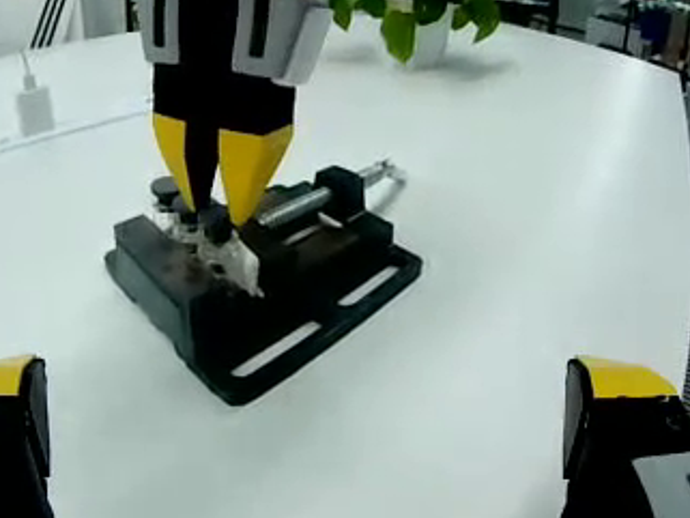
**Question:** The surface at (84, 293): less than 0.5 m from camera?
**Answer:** Yep

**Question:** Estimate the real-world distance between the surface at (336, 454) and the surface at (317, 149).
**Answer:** 30.8 cm

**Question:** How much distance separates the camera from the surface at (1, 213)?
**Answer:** 27.8 cm

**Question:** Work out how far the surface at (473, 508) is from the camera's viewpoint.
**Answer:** 15.9 cm

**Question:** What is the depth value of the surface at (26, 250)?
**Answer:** 25.1 cm

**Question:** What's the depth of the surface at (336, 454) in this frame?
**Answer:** 17.7 cm

